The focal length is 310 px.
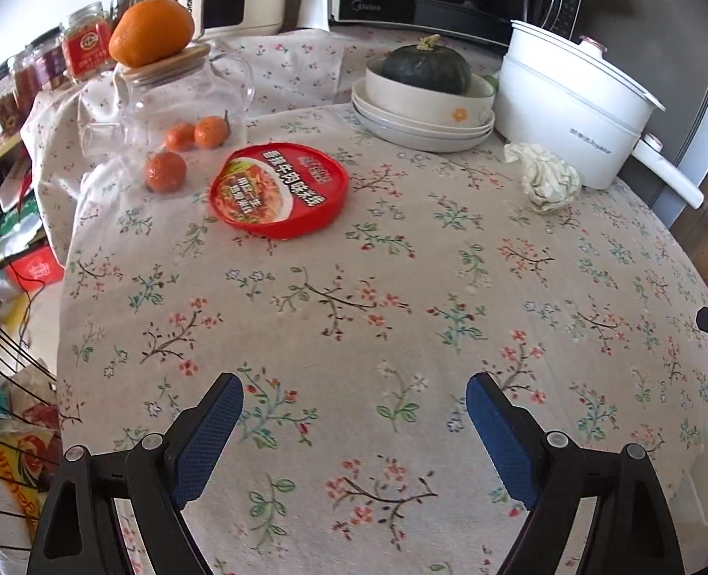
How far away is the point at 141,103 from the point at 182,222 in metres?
0.119

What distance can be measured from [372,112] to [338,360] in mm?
256

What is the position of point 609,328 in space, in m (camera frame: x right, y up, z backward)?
(0.217, -0.034, -0.194)

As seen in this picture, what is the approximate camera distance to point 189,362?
16.1 cm

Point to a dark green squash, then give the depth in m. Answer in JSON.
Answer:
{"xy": [427, 66], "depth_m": 0.251}

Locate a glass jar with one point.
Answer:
(164, 99)

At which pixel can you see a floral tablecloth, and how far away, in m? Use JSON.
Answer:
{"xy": [391, 305], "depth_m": 0.195}

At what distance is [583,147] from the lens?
265 mm

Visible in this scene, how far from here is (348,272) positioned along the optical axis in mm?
208

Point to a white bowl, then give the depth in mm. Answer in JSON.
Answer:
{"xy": [428, 96], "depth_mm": 250}

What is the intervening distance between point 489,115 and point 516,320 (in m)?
0.239

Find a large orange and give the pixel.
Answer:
(151, 30)

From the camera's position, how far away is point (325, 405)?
0.155 meters

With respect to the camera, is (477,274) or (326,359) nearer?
(326,359)

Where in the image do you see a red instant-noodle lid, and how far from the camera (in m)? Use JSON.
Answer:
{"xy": [279, 189], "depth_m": 0.237}

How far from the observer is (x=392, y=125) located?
0.283 meters

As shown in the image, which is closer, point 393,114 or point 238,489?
point 238,489

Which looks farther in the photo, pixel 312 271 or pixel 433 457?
pixel 312 271

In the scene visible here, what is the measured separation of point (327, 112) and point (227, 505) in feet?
1.371

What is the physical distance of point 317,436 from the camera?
0.145 metres

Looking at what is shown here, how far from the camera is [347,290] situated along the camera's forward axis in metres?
0.199

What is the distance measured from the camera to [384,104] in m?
0.281

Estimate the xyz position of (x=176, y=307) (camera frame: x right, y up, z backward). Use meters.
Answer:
(-0.118, -0.013, -0.181)
